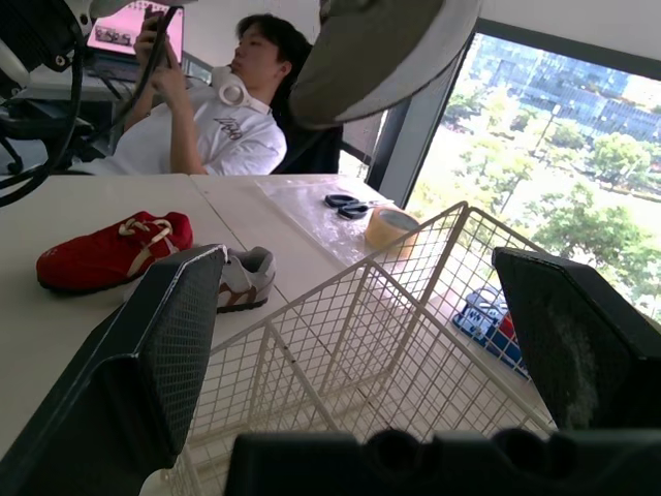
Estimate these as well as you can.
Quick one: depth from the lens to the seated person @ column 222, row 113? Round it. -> 103cm
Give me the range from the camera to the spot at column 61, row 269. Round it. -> 41cm
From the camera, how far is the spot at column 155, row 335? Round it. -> 6cm
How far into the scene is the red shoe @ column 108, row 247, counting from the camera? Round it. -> 43cm
